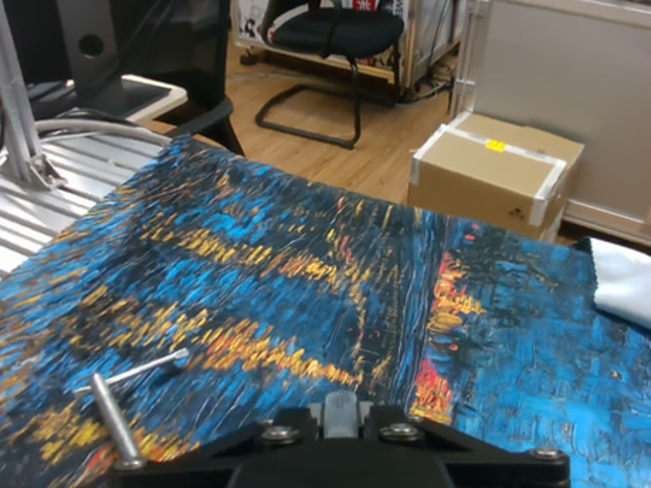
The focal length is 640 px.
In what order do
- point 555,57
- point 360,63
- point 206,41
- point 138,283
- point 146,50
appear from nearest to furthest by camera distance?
point 138,283, point 146,50, point 206,41, point 555,57, point 360,63

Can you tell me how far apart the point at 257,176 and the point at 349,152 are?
1.970 meters

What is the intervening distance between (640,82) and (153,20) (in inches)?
55.64

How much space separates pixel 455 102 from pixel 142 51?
1313 mm

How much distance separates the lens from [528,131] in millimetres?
2070

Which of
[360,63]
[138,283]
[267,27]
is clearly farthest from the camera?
[360,63]

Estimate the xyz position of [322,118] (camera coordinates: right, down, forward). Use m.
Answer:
(-0.013, -0.606, 3.087)

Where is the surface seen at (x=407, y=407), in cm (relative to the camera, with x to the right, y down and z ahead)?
(7.4, 14.6, 57.2)

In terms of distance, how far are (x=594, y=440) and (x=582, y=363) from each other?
0.089 m

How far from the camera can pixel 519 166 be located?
6.140ft

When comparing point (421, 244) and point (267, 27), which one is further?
point (267, 27)

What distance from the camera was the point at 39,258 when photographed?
28.86 inches

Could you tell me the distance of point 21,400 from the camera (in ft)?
1.877

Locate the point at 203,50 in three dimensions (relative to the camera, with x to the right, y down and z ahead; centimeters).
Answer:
(-28.1, -44.7, 149.3)

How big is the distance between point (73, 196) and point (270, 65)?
9.582 ft

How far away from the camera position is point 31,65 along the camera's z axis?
1181mm

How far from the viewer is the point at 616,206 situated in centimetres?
211.5

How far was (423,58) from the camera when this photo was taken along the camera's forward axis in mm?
3340

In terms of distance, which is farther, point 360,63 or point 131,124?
point 360,63

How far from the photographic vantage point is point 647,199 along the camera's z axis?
204.4 centimetres

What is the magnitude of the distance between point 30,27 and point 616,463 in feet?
3.621

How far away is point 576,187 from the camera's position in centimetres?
215.7

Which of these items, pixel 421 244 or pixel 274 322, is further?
pixel 421 244
